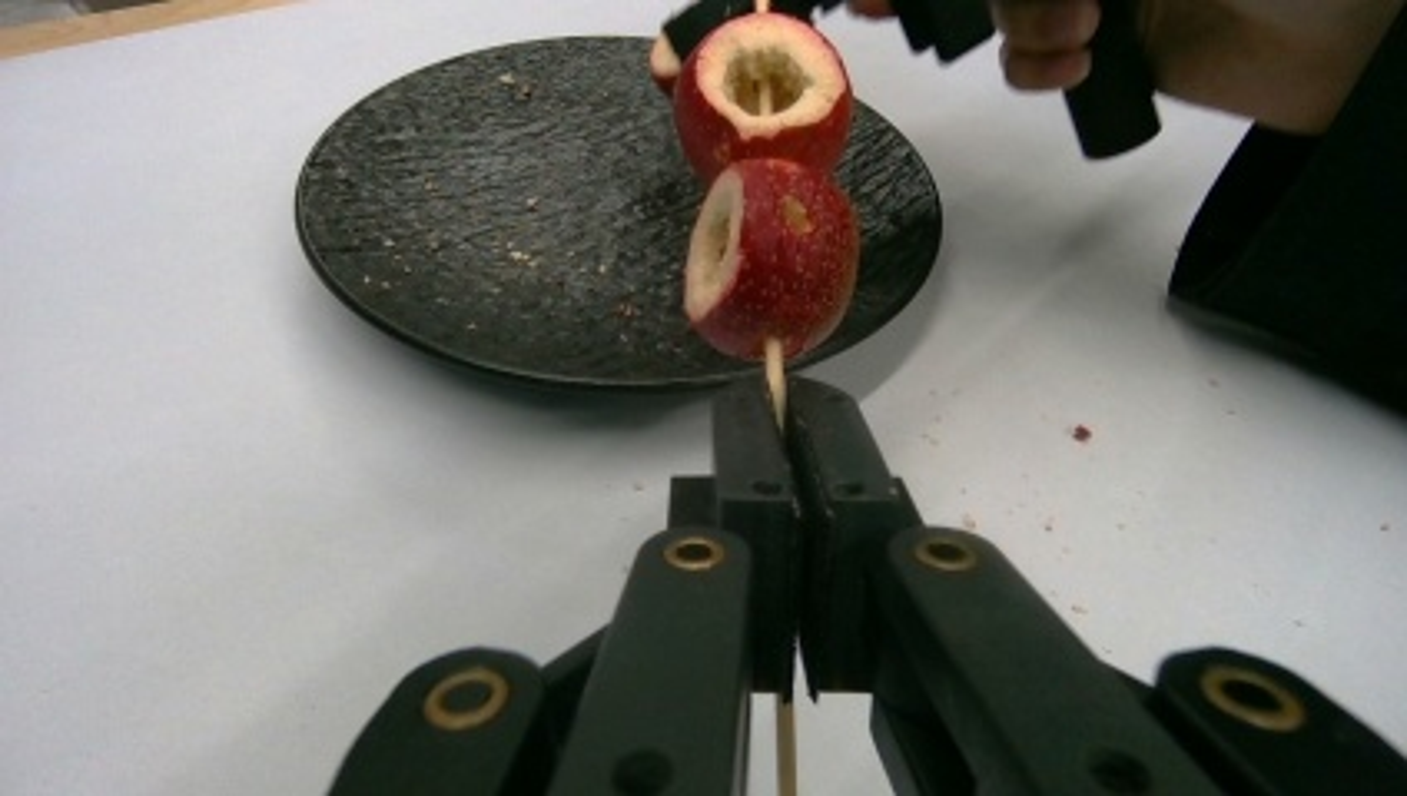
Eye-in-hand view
<question>Quick check: width of the red fruit located at [774, 243] (inches)?</question>
<answer>1.1</answer>
